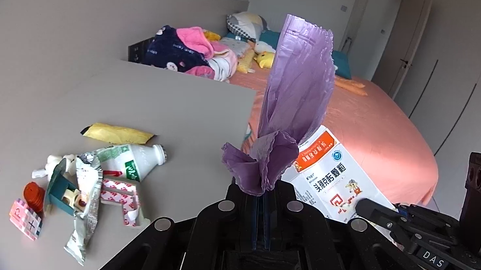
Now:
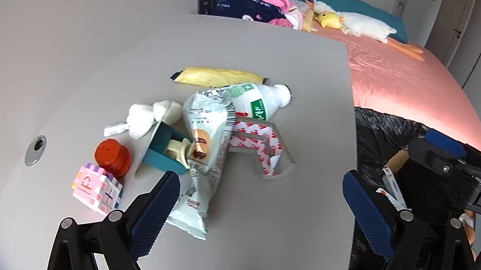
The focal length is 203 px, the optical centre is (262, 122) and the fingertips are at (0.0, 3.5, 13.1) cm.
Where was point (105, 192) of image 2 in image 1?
[28, 221]
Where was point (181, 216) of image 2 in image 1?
[71, 246]
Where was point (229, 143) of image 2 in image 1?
[101, 197]
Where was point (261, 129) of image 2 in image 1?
[128, 187]
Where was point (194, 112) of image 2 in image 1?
[78, 170]
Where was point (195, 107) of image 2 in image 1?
[78, 166]
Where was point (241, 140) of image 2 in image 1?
[112, 195]
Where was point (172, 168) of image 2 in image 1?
[68, 210]
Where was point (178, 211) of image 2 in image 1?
[68, 242]
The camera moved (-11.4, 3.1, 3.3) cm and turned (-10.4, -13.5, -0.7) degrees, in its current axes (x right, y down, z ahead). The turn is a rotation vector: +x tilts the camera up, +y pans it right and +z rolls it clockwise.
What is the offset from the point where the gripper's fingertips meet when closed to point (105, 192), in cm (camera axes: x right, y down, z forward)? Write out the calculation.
Same point in image 1: (28, 221)
Lens distortion: too large to triangulate
Depth: about 13.9 cm
Right of the camera: about -14.8 cm
Down from the camera: about 6.6 cm
From the fingertips = (right, down, depth) - fingertips = (-14.8, 6.6, 13.9) - (0.0, 3.5, 13.1) = (-14.8, 3.1, 0.8) cm
If I closed now, would that point be between the fingertips? no
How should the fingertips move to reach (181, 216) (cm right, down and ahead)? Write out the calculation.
Same point in image 1: (71, 246)
Lens distortion: too large to triangulate
Depth: about 14.8 cm
Right of the camera: about -6.9 cm
Down from the camera: about 8.0 cm
From the fingertips = (right, down, depth) - fingertips = (-6.9, 8.0, 14.8) - (0.0, 3.5, 13.1) = (-6.9, 4.5, 1.7) cm
If I closed now, would that point be between the fingertips? no
